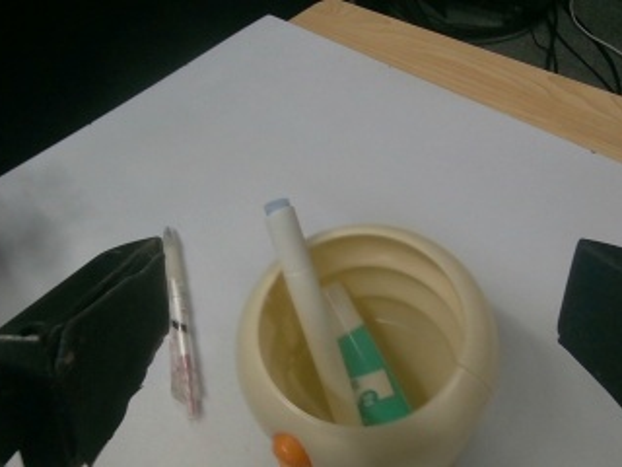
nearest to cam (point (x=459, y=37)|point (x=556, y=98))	Point (x=556, y=98)
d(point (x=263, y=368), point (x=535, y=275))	19.0 centimeters
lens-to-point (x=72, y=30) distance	56.5 centimeters
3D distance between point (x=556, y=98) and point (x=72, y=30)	59.1 centimeters
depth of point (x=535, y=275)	25.9 centimeters
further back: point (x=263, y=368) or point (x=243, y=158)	Point (x=243, y=158)
